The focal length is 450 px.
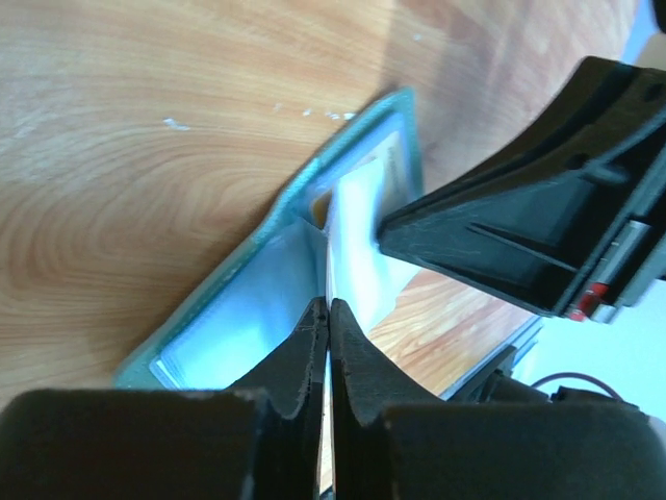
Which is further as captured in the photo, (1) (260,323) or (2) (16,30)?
(1) (260,323)

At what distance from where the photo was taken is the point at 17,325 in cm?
10.3

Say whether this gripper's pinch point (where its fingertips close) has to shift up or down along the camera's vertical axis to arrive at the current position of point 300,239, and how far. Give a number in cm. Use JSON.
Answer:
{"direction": "up", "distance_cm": 2.3}

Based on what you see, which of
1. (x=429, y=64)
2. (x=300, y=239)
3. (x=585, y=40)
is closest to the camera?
(x=300, y=239)

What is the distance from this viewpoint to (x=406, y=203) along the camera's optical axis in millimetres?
219

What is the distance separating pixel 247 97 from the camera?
13.6 centimetres

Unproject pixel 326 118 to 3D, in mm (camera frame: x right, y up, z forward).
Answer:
(-3, 49, 167)

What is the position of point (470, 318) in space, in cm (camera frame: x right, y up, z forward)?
(12.3, -6.1, 40.1)

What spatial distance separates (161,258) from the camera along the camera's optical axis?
12.8 cm

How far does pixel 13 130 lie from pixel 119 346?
0.205 feet

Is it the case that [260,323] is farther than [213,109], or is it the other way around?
[260,323]

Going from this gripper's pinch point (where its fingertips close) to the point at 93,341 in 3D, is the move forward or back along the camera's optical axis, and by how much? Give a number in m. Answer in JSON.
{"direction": "back", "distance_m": 0.030}

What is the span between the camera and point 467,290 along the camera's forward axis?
1.205ft

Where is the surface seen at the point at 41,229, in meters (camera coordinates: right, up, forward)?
(-0.066, 0.005, 0.101)

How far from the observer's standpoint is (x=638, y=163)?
16.4 centimetres

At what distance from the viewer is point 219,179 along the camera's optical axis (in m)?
0.14

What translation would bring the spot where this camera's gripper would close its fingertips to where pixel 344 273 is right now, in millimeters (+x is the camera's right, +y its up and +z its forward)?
(7, 9, 44)

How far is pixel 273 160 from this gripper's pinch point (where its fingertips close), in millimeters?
52

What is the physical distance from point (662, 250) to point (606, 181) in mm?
35

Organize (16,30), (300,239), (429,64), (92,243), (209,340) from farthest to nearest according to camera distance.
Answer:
(429,64) > (300,239) > (209,340) > (92,243) > (16,30)

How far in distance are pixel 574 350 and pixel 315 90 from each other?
2.331 feet

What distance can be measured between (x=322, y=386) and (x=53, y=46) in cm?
8.8

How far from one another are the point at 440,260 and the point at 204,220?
0.340 ft

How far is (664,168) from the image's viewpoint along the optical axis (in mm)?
161

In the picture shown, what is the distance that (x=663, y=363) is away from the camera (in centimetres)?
63.9

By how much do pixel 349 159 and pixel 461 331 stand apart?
25.7 centimetres

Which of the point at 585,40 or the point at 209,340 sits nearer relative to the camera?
the point at 209,340
